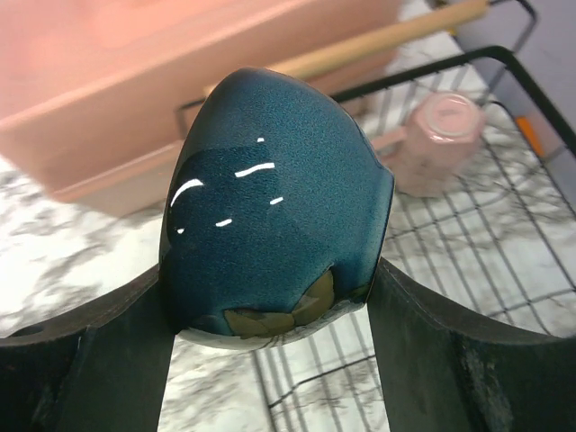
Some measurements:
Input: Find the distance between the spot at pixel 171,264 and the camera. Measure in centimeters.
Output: 10.7 centimeters
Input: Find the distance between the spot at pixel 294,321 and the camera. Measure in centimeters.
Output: 11.3 centimeters
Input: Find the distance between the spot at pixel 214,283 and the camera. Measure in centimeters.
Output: 10.5 centimeters
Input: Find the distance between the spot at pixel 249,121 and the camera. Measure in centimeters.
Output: 10.7 centimeters
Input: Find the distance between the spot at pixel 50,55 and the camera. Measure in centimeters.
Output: 30.5 centimeters
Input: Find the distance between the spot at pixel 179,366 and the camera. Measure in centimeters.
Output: 41.1 centimeters
